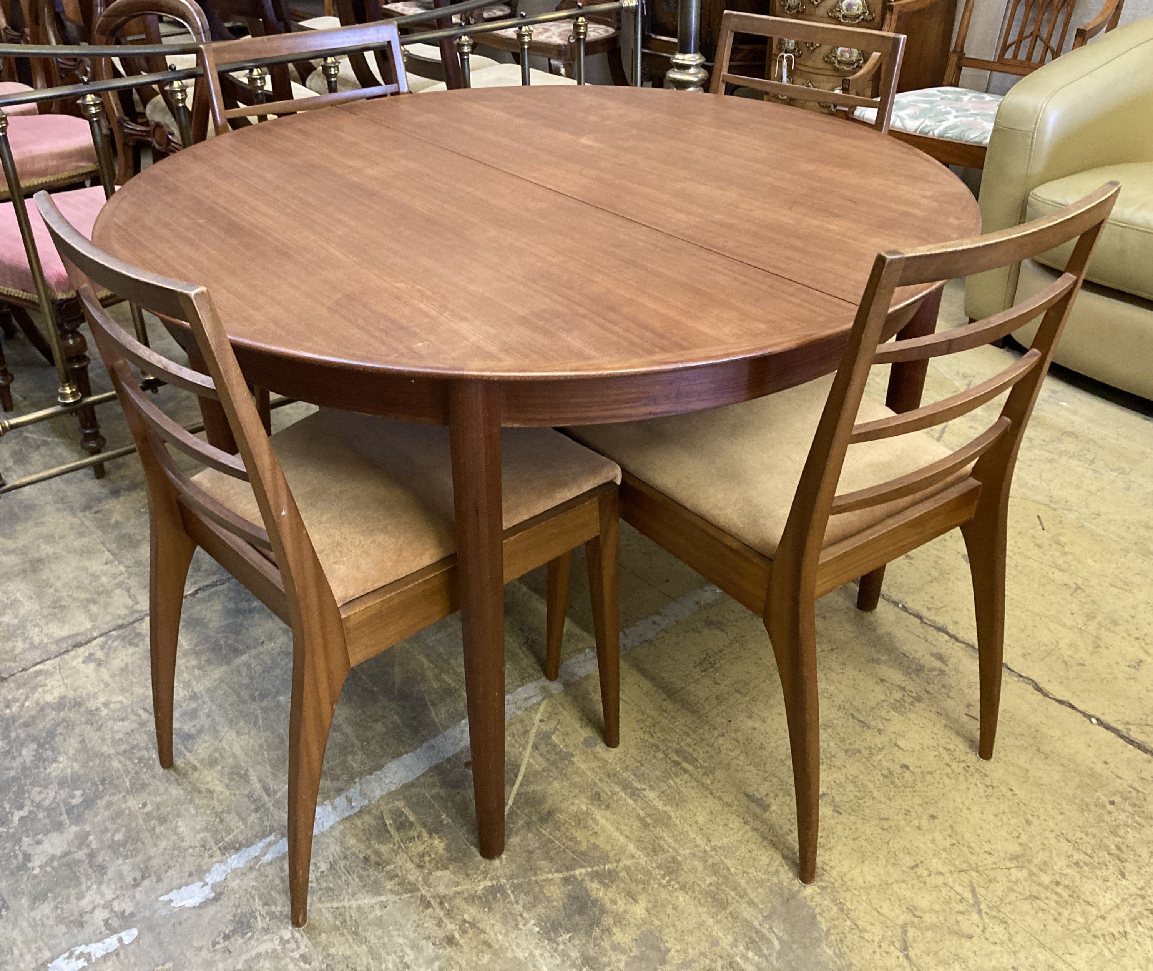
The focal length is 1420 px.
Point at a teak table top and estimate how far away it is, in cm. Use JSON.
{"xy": [537, 232], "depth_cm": 181.8}
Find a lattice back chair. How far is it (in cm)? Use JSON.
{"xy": [324, 521], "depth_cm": 169.1}
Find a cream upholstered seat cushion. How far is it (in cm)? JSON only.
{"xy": [401, 490], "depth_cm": 173.9}
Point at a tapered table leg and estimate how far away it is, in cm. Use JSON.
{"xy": [480, 592], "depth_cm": 166.5}
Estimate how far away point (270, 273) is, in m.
1.713
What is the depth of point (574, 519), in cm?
178.9
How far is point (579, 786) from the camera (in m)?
1.933
